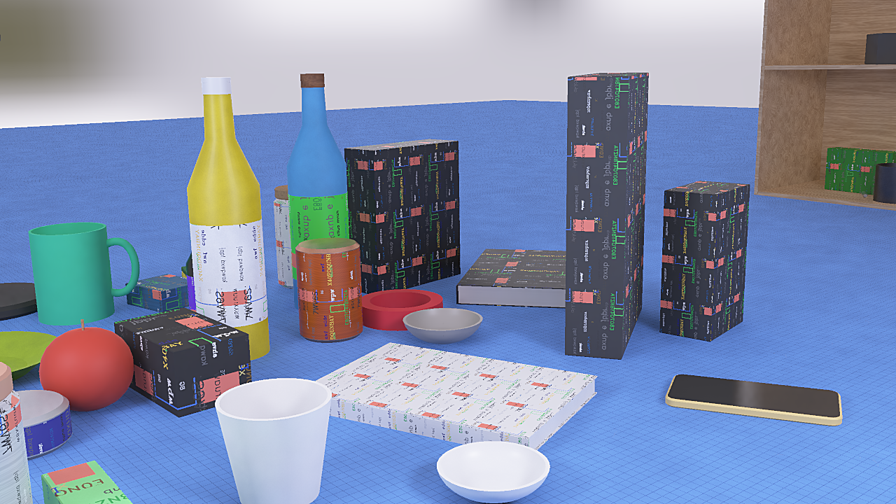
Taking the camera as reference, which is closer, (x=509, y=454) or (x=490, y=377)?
(x=509, y=454)

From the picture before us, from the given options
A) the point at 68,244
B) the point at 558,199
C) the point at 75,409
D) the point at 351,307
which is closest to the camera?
the point at 75,409

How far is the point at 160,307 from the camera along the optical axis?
115.7cm

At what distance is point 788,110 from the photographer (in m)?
2.081

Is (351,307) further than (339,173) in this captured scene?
No

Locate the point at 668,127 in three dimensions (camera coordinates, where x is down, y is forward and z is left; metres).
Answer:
(-0.564, 4.047, -0.999)

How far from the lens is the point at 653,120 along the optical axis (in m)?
4.510

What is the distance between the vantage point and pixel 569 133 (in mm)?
914

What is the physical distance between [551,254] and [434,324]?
0.342m

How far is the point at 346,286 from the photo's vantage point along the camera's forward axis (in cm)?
101.3

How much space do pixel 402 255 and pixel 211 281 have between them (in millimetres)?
357

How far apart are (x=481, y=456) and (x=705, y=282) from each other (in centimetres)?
41.4

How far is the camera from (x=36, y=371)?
37.17 inches

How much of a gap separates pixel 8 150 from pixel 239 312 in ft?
9.773

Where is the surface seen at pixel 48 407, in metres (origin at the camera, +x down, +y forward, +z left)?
(0.130, 0.750, 0.336)

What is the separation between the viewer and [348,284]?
3.325ft

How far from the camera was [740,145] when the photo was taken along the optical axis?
3197 millimetres
